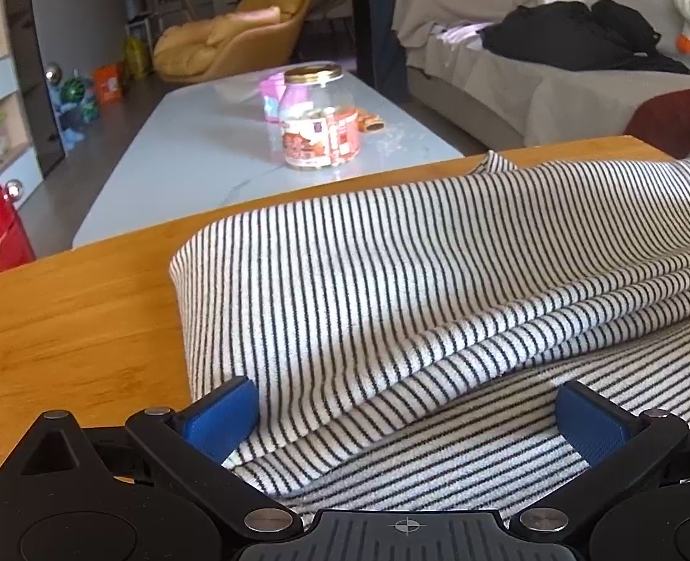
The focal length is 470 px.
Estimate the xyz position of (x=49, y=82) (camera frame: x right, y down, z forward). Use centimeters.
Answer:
(-195.4, -123.4, 238.7)

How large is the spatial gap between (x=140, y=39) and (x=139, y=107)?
238.0 centimetres

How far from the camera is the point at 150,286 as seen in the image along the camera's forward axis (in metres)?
0.262

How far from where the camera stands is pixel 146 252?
0.295 metres

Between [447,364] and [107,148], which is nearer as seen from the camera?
[447,364]

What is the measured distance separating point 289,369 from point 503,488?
0.075 meters

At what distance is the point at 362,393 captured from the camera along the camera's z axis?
13.8 centimetres

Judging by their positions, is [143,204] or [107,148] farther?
[107,148]

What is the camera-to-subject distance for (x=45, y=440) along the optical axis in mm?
79

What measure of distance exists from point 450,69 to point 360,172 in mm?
1241

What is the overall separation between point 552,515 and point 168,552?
56 mm

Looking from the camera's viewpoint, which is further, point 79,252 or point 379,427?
point 79,252

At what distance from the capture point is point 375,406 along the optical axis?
13.5 centimetres

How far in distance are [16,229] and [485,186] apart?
0.607 meters

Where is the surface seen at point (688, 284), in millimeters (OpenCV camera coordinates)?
(132, 2, 146)

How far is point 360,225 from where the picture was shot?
183 mm

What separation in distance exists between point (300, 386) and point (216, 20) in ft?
7.833

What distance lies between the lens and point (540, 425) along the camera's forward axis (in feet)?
0.420

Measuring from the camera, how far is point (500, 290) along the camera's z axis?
6.39 inches

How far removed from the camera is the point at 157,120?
1.116m

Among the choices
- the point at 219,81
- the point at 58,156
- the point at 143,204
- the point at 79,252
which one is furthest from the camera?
the point at 58,156

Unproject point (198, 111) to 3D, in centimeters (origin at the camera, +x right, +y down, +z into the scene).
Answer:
(-39.2, -43.5, 112.7)

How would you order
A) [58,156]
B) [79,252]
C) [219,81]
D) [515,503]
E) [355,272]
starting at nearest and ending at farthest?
[515,503]
[355,272]
[79,252]
[219,81]
[58,156]
